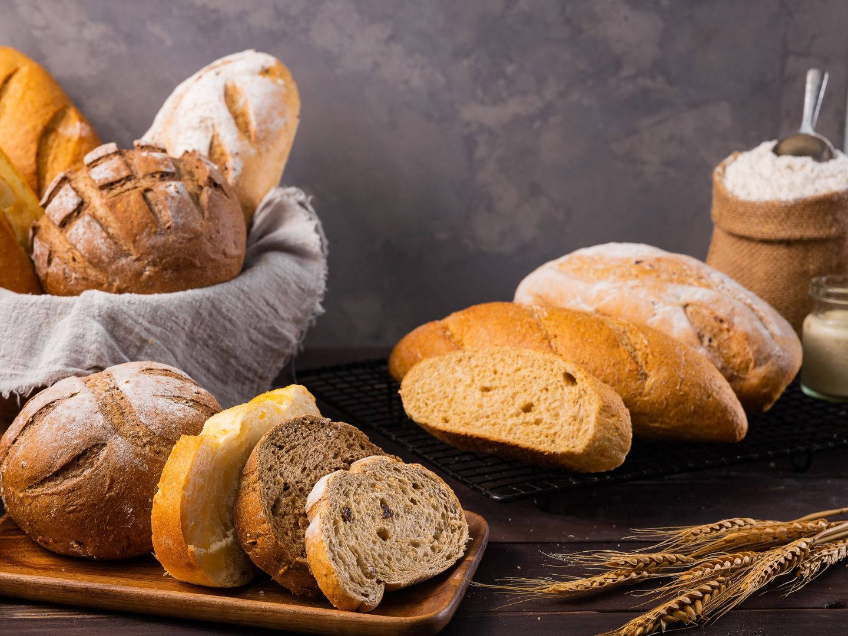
Next, the distance between the round rustic loaf @ [96, 457] and the loaf of bread @ [603, 353]. Roughly is fine. Use a full sentence.
In the real scene, the round rustic loaf @ [96, 457] and the loaf of bread @ [603, 353] are separated by 371 mm, point to point.
Find which of the round rustic loaf @ [96, 457] and point [687, 383] lies farther from the camera. Use a full sentence.
For the round rustic loaf @ [96, 457] versus point [687, 383], the deeper object is point [687, 383].
What depth does the camera see the crusty white loaf @ [678, 309] at? Roughly is fine. Use a full sentence.
In this image, the depth of the crusty white loaf @ [678, 309] is roughly 1035 mm.
how far between the crusty white loaf @ [678, 309] and point [566, 219]
Roughly is fine. Use a full sentence.
Point [566, 219] lies at a distance from the crusty white loaf @ [678, 309] of about 258 mm.
Find the distance between point [309, 139] and the camera. Roughly is fine. Use a full sentence.
From the viewpoint of this photo, point [309, 139] is 1236 mm away.
Is the distance from the camera to the loaf of bread @ [603, 353] greater than the distance to point [383, 324]?
no
For this image, determine the depth of point [566, 219]. Roughly is fine. Tell me briefly.
Looking through the camera, point [566, 219] is about 1277 mm away.
